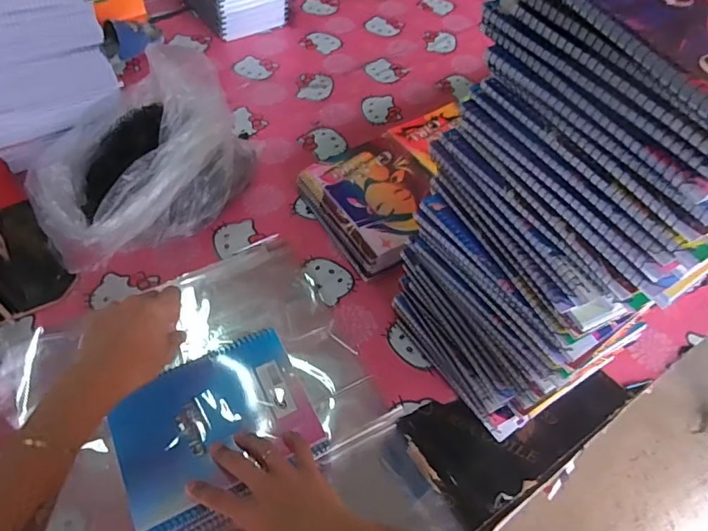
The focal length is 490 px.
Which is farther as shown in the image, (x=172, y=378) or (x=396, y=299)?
(x=396, y=299)

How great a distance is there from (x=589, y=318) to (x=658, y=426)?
4.920ft

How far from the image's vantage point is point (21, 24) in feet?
2.17

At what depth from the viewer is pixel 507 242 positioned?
40.8 centimetres

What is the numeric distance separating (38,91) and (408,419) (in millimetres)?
695

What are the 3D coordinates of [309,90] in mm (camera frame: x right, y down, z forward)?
(-86, -339, 953)

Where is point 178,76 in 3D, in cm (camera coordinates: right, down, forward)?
(-25.2, -27.2, 70.4)

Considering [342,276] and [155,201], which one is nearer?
[155,201]

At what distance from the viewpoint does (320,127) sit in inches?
35.75

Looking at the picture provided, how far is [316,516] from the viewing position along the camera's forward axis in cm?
41.7

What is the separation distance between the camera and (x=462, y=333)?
53.1 cm

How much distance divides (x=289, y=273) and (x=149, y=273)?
7.81 inches

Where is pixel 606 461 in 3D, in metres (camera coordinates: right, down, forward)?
(0.775, 0.604, 1.487)

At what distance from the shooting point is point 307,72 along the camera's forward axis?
101.6cm

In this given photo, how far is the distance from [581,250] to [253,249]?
489 mm

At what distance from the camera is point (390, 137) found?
824 millimetres

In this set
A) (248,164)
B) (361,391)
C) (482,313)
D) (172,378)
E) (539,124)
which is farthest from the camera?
(248,164)

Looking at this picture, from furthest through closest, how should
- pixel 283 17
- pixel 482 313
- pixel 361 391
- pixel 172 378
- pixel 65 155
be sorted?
pixel 283 17 → pixel 65 155 → pixel 361 391 → pixel 172 378 → pixel 482 313

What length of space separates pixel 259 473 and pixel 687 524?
1511mm

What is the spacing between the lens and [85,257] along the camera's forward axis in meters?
0.63

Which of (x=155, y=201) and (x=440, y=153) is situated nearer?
(x=440, y=153)

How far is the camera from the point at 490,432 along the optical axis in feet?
1.91

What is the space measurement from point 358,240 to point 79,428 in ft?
1.38
